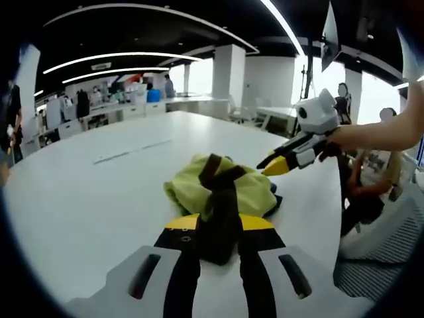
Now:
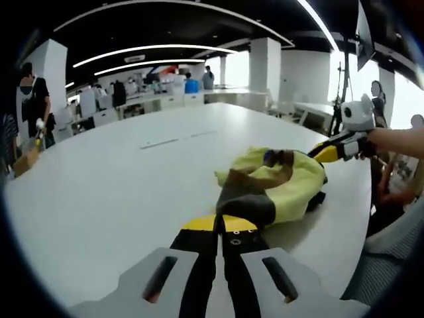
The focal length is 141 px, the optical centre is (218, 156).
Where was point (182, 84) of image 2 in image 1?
[144, 93]
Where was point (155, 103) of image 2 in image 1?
[118, 113]
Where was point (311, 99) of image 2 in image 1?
[274, 103]
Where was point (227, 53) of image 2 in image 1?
[191, 61]
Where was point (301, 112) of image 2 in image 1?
[263, 117]
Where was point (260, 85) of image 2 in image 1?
[222, 91]
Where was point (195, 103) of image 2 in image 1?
[157, 112]
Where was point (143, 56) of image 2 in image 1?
[109, 64]
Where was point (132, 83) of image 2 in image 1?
[97, 93]
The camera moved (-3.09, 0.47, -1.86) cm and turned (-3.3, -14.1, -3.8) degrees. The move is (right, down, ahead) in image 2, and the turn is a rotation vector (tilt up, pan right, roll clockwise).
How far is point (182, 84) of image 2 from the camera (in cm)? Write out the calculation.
Match in image 1: (144, 93)
Lens distortion: too large to triangulate
Depth by eye ≈ 217.7 cm
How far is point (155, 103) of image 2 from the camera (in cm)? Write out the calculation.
Match in image 1: (118, 113)
Lens distortion: too large to triangulate
Depth by eye ≈ 219.8 cm
